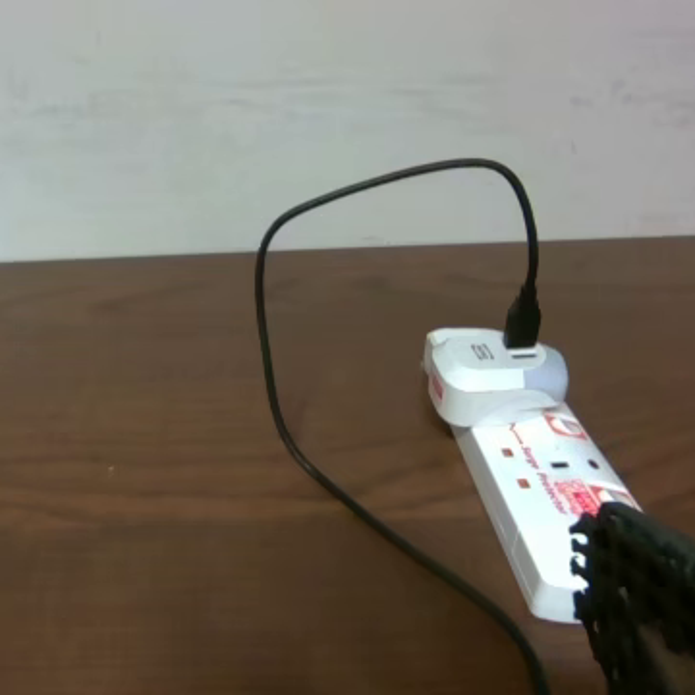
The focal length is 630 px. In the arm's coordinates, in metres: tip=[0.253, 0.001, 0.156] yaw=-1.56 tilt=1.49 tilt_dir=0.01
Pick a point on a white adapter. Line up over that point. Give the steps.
White adapter: at (541, 472)
Spot straight below the gripper: below the picture
Offset right in the picture: about 0.129 m
Offset up in the picture: about 0.166 m
Picture right, in the arm's axes = (cos(yaw), sin(yaw)) = (cos(-1.56), sin(-1.56)) = (0.011, -1.000)
Picture up, in the arm's axes = (-sin(yaw), cos(yaw)) = (1.000, 0.011)
Move = offset right * picture right + offset up * picture up = 0.129 * (0.011, -1.000) + 0.166 * (1.000, 0.011) = (0.167, -0.127) m
New position = tip + move = (0.253, 0.001) + (0.167, -0.127) = (0.420, -0.126) m
Distance to move = sqrt(0.167^2 + (-0.127)^2) = 0.210 m
Lined up to begin with (within 0.02 m)? 0.210 >= 0.02, so no
